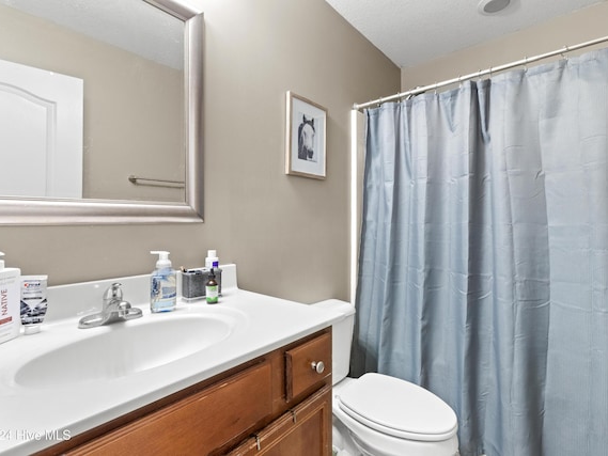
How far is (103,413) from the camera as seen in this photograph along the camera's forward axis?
454 millimetres

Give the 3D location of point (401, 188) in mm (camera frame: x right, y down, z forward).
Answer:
(530, -214, 1734)

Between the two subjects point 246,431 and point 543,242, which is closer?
point 246,431

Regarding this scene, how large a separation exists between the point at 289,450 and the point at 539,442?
4.03 feet

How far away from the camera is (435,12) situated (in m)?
1.72

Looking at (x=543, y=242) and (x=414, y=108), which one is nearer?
(x=543, y=242)

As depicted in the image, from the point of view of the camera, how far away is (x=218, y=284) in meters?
1.07

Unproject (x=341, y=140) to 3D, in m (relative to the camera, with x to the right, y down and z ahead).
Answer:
(0.22, -0.50, 1.83)

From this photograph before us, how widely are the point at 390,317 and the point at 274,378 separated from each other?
1164 mm

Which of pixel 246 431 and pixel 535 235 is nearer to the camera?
pixel 246 431

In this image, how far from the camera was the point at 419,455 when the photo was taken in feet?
3.53

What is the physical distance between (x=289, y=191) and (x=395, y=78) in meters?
1.43

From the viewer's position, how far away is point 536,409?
1.33 metres

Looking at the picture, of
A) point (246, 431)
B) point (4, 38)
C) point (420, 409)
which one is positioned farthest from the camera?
point (420, 409)

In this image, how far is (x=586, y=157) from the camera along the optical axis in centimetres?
120

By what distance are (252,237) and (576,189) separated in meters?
1.29

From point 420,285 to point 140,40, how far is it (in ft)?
5.00

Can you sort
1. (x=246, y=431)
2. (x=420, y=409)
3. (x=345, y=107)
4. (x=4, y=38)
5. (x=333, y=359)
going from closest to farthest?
(x=246, y=431)
(x=4, y=38)
(x=420, y=409)
(x=333, y=359)
(x=345, y=107)

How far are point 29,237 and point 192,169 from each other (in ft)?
1.56

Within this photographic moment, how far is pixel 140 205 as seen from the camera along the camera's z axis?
1003 millimetres

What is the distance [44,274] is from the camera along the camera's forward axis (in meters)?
0.84

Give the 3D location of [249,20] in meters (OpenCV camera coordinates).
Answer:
(-0.22, -0.84, 1.32)

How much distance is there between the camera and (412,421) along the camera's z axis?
115 cm
